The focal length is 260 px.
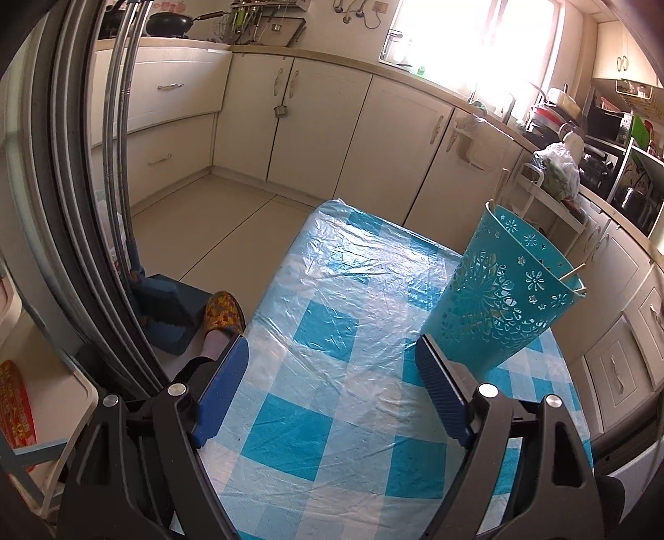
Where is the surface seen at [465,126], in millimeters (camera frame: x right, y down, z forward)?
(547, -580, 808)

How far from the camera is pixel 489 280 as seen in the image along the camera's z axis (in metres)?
0.179

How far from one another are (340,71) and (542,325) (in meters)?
1.151

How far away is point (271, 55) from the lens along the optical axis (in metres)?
0.847

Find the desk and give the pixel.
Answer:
[332, 291]

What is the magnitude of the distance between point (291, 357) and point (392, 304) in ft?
0.476

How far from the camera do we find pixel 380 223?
1.416 feet

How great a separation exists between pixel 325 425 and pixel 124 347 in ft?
1.091

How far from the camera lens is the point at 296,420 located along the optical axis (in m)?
0.168

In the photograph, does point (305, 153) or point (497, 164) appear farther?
point (305, 153)

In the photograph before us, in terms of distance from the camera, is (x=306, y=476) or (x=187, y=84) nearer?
(x=306, y=476)

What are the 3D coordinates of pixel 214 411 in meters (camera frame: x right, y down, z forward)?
(-0.039, 0.048, 0.070)

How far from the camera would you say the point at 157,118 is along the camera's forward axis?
704 millimetres

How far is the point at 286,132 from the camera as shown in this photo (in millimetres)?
1083

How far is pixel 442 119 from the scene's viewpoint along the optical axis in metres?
0.868

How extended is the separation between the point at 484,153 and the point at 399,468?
105.5cm

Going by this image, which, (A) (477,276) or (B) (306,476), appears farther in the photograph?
(A) (477,276)

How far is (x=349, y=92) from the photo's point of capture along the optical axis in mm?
907
